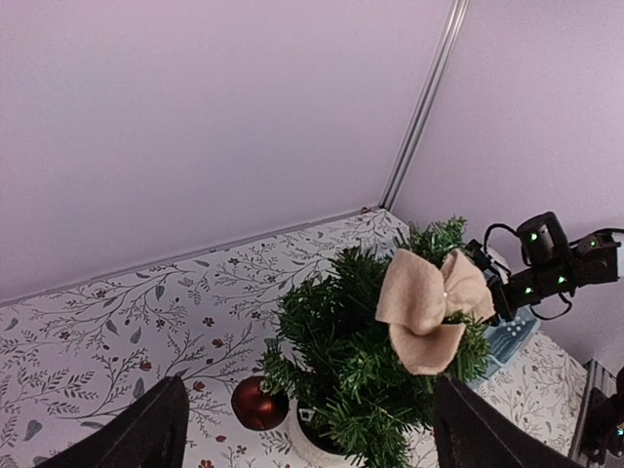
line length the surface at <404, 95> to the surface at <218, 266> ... 58.3 cm.
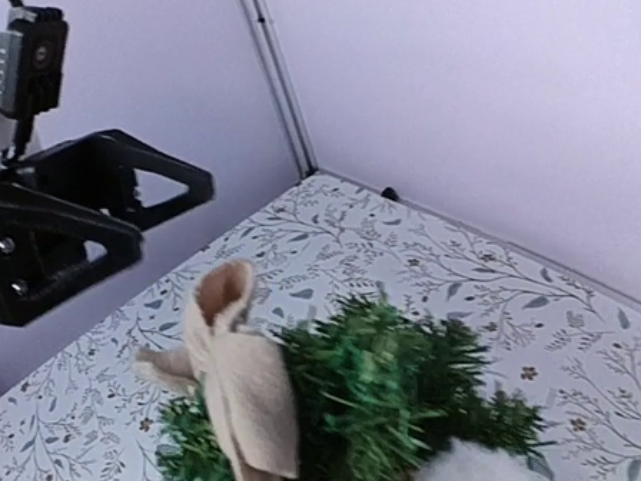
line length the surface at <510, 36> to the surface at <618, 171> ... 17.0 cm.
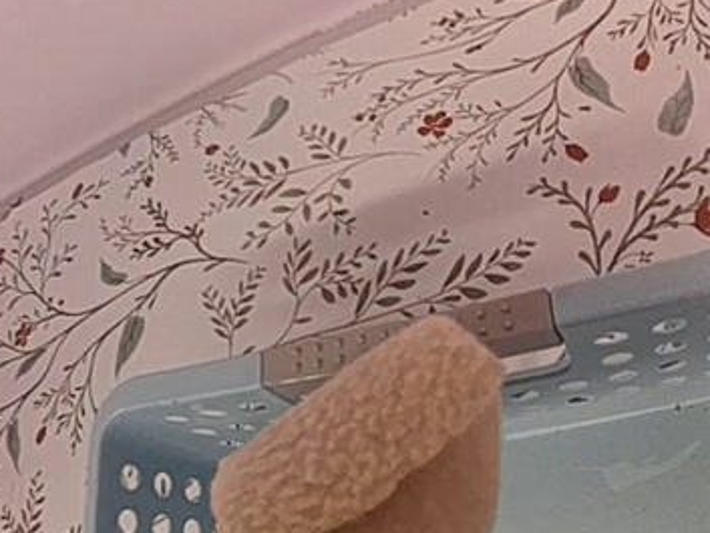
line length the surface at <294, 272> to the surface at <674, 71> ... 18.4 cm.
